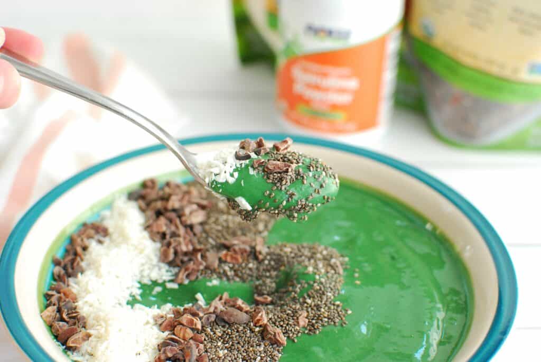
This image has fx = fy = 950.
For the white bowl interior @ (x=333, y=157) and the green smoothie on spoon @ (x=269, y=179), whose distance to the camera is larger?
The white bowl interior is the more distant one.
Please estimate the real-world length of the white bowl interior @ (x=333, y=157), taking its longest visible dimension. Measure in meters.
It's about 0.170 meters long.
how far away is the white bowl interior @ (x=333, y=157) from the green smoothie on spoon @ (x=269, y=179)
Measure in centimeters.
That's roughly 6.5 centimeters.
